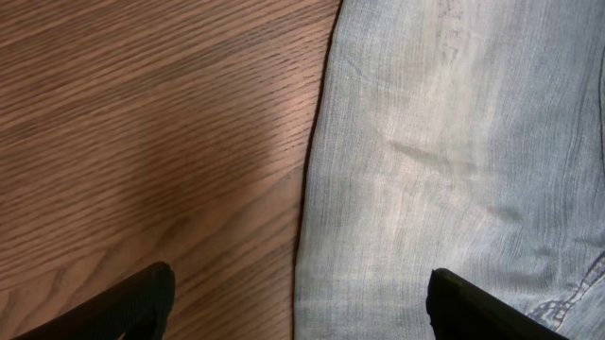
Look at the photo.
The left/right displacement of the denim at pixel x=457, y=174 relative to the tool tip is 11.4 cm right.
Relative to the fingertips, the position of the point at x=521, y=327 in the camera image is lower.
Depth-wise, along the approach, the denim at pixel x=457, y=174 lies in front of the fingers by 13.2 cm.
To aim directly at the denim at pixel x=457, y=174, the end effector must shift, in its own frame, down.
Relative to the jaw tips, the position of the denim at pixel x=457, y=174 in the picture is higher.
